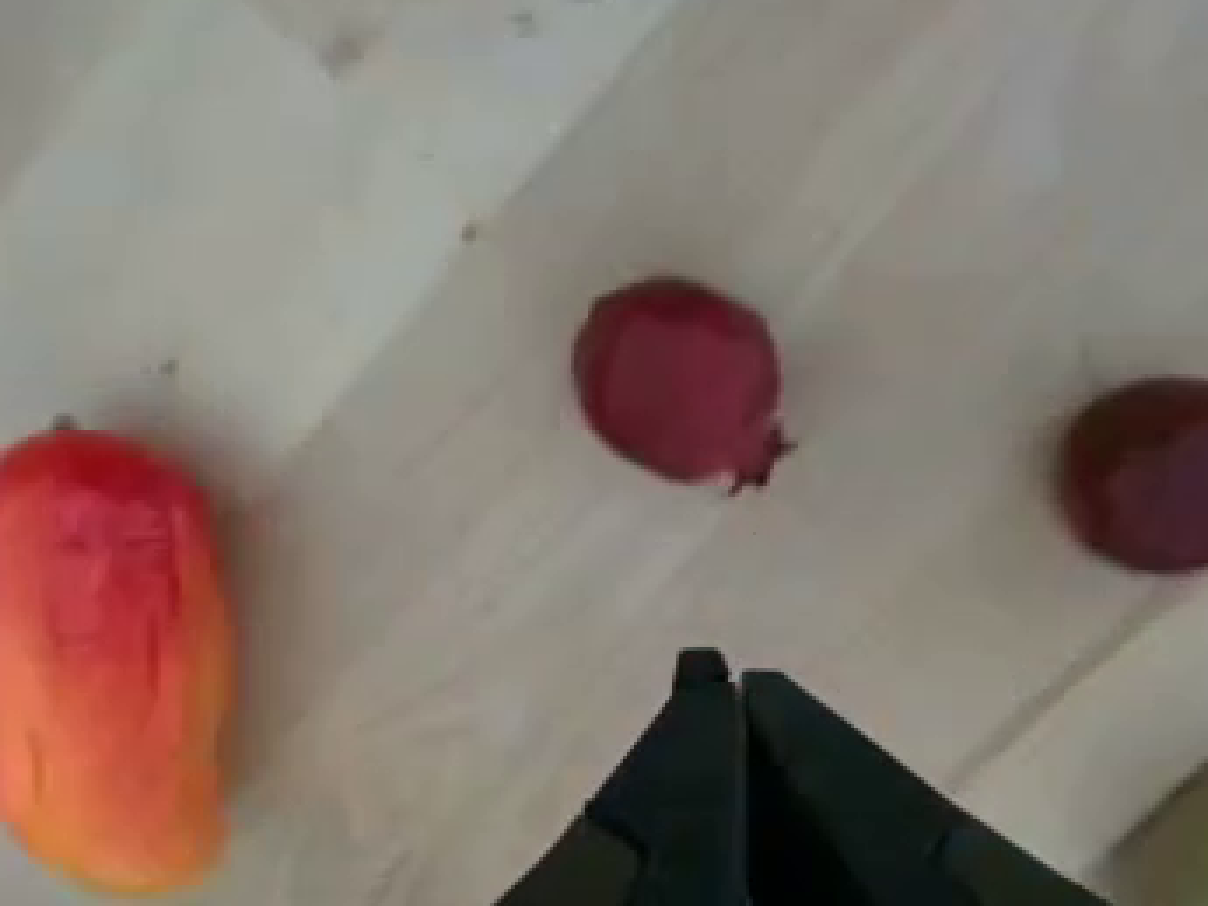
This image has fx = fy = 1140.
> Wedging a spacer between the orange-red mango and the dark red fruit at 684,379, should it be placed just right or left of the dark red fruit at 684,379 in the image?
left
> Which way, left or right in the camera's view, would the dark red fruit at 684,379 move if kicked on the side turned away from the orange-red mango?
left
